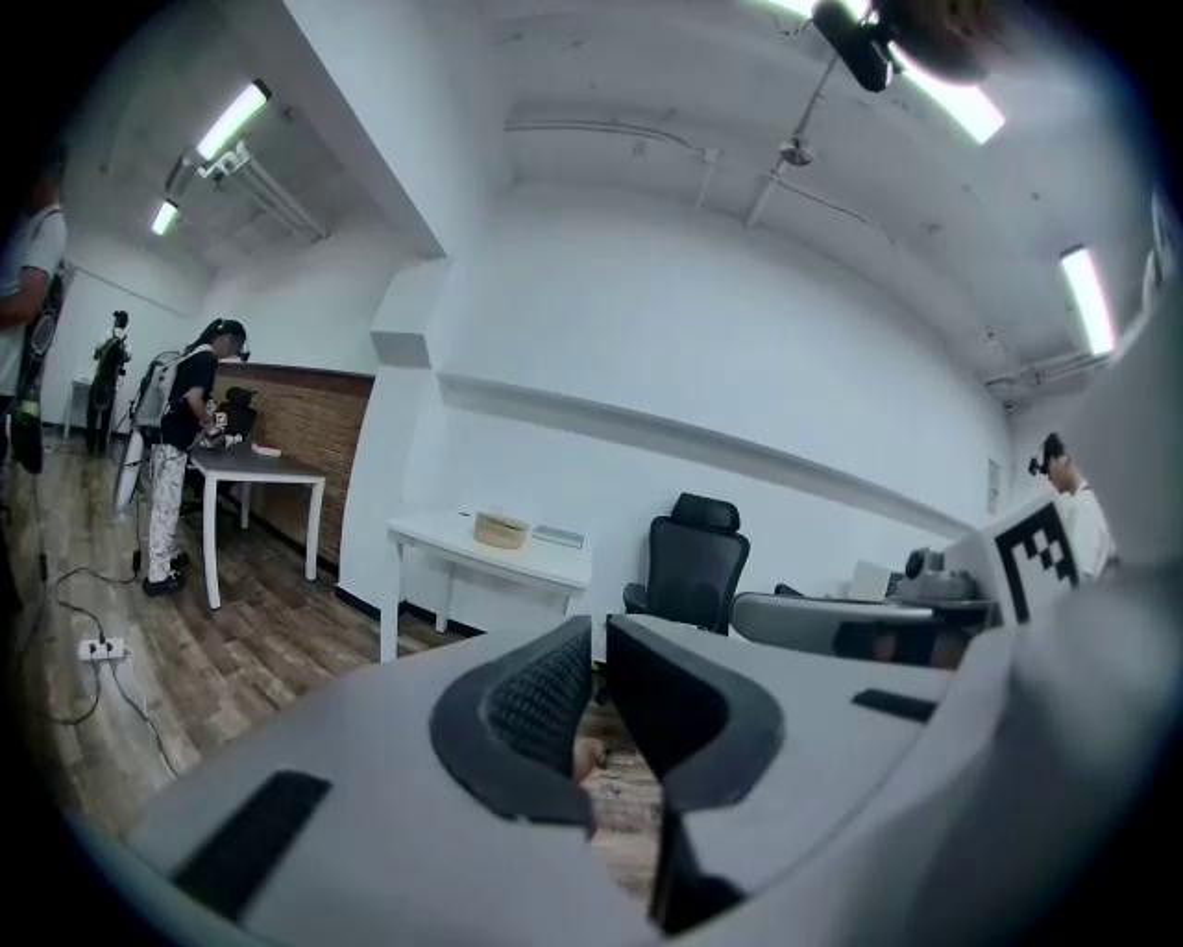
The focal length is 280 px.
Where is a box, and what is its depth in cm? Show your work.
Position in the image: (498, 529)
Edge pixels: (473, 526), (528, 537)
Size in pixels = √((528 - 473)² + (537 - 526)²) = 56 px
Physical size ≈ 21.6 cm
Depth = focal length · physical size / size in pixels = 280 · 21.6 / 56 = 108.0 cm
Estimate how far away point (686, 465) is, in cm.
146.3
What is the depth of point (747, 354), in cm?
133.9
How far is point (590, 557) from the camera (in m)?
1.184
